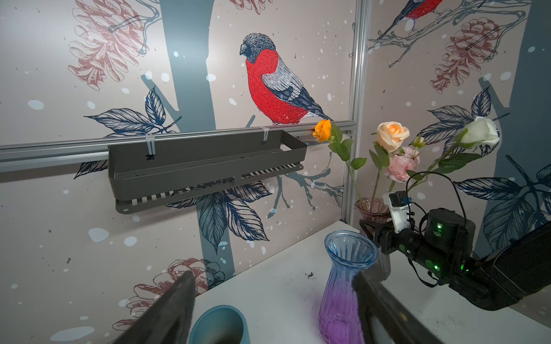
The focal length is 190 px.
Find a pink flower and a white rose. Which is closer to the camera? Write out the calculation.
Pink flower: at (406, 161), depth ≈ 51.2 cm
White rose: at (481, 133), depth ≈ 38.2 cm
Comparison: 38.2 < 51.2
Closer: white rose
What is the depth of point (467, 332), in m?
0.442
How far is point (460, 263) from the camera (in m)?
0.366
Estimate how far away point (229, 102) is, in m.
0.531
